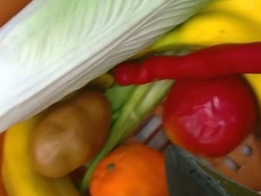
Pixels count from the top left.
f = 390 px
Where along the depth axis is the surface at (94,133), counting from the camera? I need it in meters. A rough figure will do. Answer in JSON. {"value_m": 0.33}
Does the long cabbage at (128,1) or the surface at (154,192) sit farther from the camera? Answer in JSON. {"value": "surface at (154,192)"}
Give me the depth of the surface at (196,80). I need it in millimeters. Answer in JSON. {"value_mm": 314}
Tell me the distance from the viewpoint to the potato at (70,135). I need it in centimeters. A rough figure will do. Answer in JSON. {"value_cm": 31}
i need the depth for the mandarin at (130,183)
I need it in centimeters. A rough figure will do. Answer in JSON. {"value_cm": 31}
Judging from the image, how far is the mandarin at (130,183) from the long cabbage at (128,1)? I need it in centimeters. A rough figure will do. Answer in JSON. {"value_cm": 14}
